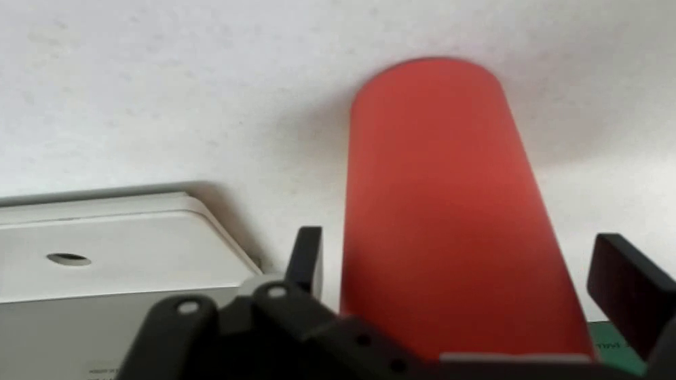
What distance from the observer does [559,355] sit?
10.1 centimetres

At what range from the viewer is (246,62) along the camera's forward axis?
0.173 metres

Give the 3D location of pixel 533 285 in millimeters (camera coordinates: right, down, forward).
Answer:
(49, 24, 121)

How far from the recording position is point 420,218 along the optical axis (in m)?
0.133

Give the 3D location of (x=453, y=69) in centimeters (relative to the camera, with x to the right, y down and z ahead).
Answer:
(3.9, -4.1, 16.6)

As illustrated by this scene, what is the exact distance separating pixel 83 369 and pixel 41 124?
0.168 m

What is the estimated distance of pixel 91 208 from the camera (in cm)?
23.2

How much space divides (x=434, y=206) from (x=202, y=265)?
180 mm

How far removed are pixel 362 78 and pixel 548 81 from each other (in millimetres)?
69

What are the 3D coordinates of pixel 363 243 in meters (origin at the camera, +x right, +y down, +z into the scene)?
(0.007, 0.015, 0.141)

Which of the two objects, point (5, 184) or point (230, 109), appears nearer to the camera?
point (230, 109)

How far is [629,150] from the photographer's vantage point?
21.9 cm

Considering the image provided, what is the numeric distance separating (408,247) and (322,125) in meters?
0.088

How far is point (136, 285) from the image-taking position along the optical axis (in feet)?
1.003

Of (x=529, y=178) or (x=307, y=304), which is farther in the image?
(x=529, y=178)

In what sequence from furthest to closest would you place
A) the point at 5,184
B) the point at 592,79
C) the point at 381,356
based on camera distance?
the point at 5,184 → the point at 592,79 → the point at 381,356

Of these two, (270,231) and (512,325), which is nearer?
(512,325)

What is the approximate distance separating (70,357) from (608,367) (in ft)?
1.010

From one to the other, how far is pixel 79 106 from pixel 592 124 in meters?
0.203

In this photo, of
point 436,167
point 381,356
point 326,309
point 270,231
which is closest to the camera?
point 381,356

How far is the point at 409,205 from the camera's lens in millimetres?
137

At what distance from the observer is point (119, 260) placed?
0.271 meters

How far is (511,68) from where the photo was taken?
0.174 metres
